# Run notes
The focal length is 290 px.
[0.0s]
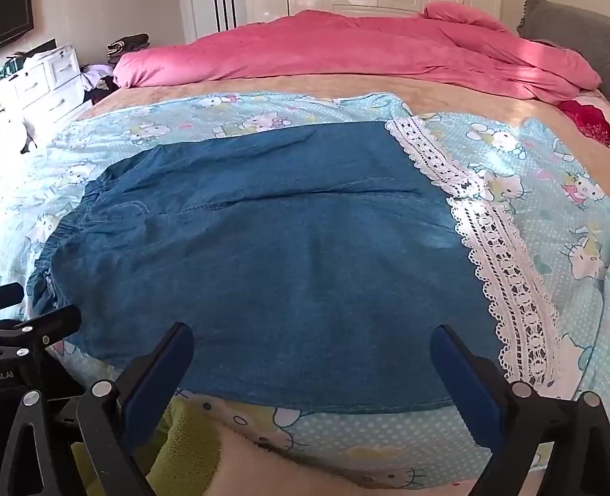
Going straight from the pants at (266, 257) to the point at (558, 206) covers 39 cm.
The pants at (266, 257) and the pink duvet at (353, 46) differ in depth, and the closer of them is the pants.
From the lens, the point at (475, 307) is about 19 cm away.
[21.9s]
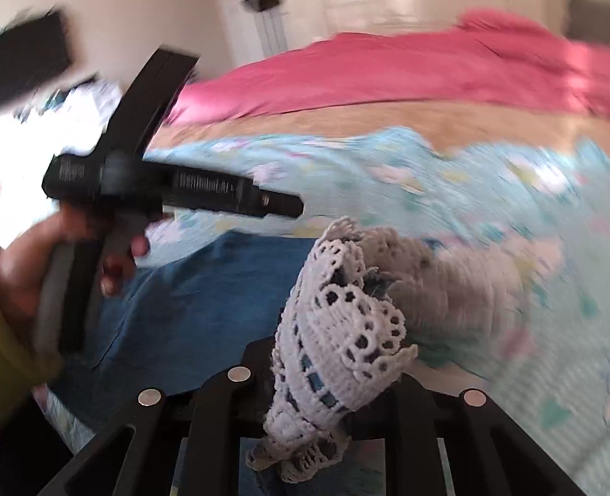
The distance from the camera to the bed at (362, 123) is 54 cm.
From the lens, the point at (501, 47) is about 63 cm away.
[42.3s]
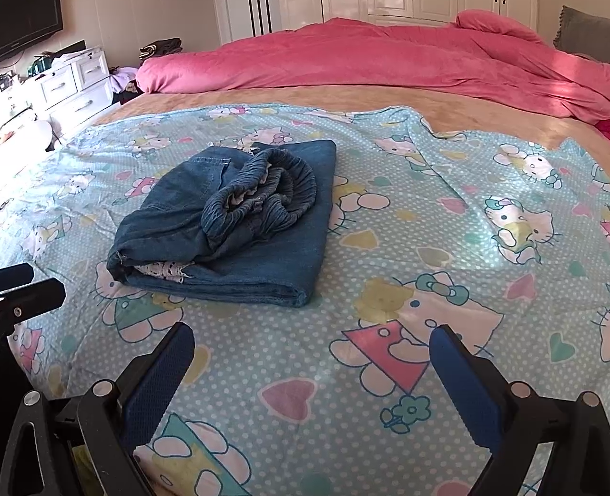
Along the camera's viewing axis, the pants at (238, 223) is 22 cm out.
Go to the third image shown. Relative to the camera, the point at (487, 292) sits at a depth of 19 cm.
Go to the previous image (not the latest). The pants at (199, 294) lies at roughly 26 cm from the camera.
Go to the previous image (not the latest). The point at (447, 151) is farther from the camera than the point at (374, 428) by 32 cm.
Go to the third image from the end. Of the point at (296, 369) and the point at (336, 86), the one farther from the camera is the point at (336, 86).
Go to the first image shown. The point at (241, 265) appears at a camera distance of 24 cm.
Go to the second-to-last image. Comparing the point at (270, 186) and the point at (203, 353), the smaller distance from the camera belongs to the point at (203, 353).
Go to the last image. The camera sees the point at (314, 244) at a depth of 23 cm.
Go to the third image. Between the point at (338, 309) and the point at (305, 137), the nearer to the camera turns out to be the point at (338, 309).
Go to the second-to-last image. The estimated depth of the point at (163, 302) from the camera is 26 cm.
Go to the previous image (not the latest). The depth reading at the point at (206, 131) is 75 cm.
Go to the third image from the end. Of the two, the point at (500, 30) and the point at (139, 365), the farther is the point at (500, 30).
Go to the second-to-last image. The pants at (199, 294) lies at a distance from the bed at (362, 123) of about 46 cm.
